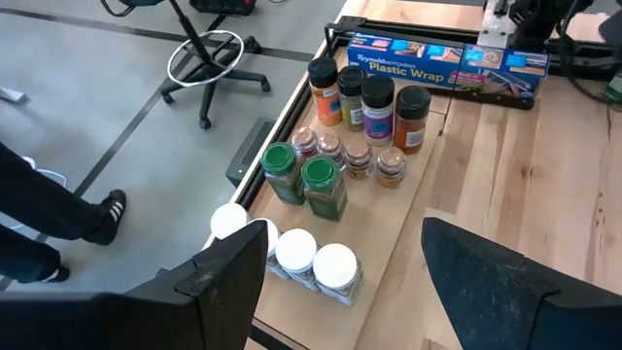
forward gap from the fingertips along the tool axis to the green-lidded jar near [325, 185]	247 millimetres.
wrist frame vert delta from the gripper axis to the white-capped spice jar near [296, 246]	Down: 128 millimetres.
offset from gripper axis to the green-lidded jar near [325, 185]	Right: 3 millimetres, down: 79 millimetres.
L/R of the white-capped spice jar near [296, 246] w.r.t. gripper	Left.
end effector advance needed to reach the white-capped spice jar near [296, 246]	194 millimetres.
